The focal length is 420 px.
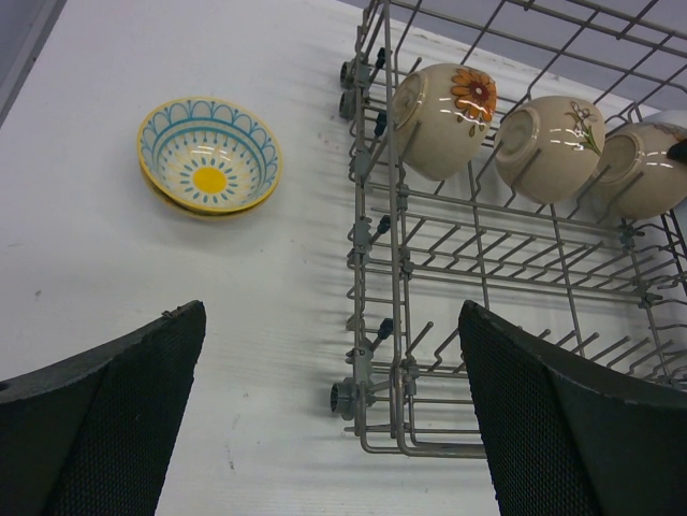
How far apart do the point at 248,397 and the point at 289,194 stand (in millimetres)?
208

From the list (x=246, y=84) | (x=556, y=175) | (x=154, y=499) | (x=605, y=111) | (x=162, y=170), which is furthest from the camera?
(x=605, y=111)

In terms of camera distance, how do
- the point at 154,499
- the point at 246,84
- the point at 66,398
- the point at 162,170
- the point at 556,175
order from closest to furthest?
the point at 66,398
the point at 154,499
the point at 162,170
the point at 556,175
the point at 246,84

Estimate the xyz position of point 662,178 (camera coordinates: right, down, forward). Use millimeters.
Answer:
(334, -88, 442)

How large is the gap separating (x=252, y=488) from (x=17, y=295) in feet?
0.819

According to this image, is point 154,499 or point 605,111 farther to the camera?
point 605,111

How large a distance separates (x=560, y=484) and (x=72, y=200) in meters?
0.431

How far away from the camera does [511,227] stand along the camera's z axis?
50.7 cm

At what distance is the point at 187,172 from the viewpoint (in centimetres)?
39.3

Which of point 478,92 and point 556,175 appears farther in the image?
point 556,175

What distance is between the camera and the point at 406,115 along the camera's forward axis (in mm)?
389

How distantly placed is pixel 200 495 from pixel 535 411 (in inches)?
12.68

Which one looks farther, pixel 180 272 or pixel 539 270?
pixel 539 270

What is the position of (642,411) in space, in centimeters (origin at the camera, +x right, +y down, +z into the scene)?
(4.3, 2.2, 6.1)

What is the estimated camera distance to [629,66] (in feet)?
2.152

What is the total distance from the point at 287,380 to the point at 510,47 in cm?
58.2

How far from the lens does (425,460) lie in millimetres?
386

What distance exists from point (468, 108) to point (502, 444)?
1.069 ft

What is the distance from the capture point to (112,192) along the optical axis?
1.285ft

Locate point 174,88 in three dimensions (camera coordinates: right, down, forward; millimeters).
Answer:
(-191, -187, 450)

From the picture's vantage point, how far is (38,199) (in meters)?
0.371

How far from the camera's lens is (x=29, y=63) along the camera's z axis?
16.34 inches

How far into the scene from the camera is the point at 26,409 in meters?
0.066
